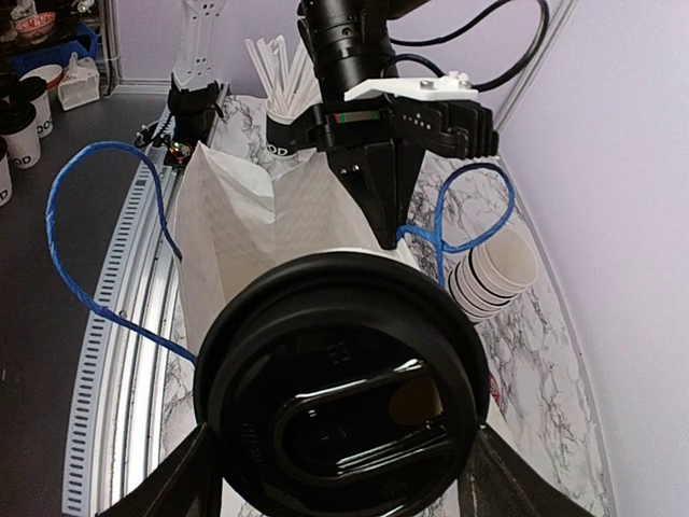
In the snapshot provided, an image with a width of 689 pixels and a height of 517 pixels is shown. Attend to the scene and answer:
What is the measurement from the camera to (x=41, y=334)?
40.2 cm

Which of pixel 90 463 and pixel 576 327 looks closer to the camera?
pixel 90 463

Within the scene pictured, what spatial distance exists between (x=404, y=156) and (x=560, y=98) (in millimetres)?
753

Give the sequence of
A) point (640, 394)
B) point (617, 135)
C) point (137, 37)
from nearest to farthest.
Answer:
point (640, 394) < point (617, 135) < point (137, 37)

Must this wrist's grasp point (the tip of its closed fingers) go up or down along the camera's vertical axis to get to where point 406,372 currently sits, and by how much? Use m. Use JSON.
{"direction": "up", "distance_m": 0.025}

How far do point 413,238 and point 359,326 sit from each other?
0.599 meters

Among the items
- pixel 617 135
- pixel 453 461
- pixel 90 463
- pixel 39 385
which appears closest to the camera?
pixel 453 461

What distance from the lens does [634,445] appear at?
0.446m

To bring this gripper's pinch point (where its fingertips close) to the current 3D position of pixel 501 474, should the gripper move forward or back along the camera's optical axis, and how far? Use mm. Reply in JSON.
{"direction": "back", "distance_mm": 28}

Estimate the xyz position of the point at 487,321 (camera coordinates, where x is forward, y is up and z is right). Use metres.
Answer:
(0.594, -0.111, 0.259)

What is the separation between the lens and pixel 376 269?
0.303 ft

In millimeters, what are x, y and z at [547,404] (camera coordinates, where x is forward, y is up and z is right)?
(524, -250, 359)

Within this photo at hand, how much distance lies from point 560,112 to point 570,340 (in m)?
0.518

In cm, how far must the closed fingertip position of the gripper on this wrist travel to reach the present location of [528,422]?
55.2

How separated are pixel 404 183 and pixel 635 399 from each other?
2.015 ft

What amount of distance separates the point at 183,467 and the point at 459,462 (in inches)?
2.62

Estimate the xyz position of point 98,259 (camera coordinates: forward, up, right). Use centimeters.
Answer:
(49.2, -0.4, -36.4)

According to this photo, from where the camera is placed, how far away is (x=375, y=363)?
84 mm

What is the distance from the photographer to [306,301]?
87 millimetres

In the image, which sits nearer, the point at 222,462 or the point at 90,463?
the point at 222,462

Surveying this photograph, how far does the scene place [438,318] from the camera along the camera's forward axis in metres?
0.094

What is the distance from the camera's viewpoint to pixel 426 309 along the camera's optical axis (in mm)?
94

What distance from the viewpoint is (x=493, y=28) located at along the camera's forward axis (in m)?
0.736

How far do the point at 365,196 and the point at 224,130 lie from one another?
56.6 centimetres

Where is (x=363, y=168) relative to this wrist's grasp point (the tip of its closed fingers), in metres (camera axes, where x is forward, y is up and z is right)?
(0.139, 0.108, 0.017)

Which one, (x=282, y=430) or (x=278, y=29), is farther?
(x=278, y=29)

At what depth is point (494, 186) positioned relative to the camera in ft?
2.736
